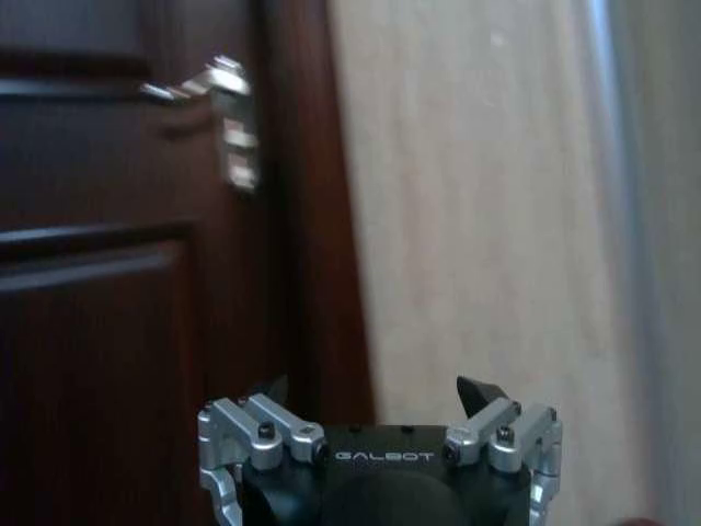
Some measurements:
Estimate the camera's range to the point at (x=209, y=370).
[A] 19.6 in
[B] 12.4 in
[A] 19.6 in
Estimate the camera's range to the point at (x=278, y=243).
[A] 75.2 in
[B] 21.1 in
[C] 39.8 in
[B] 21.1 in
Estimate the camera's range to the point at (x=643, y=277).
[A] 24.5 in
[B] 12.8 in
[A] 24.5 in
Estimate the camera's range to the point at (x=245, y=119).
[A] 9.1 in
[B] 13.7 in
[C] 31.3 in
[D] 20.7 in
[D] 20.7 in
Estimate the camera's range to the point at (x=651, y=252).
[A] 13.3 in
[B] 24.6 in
[B] 24.6 in
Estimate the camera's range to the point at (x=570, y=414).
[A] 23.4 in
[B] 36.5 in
[A] 23.4 in
